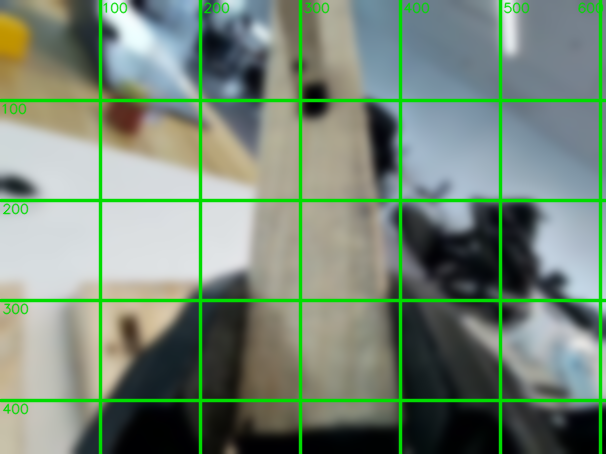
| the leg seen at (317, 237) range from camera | 8.7 centimeters |
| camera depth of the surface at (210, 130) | 74.9 centimeters |
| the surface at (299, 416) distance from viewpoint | 7.0 centimeters |
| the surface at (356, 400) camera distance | 6.9 centimeters |
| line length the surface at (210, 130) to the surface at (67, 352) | 67.5 centimeters |
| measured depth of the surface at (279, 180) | 9.8 centimeters |
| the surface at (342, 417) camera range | 6.8 centimeters |
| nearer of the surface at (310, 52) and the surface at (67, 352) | The surface at (310, 52) |
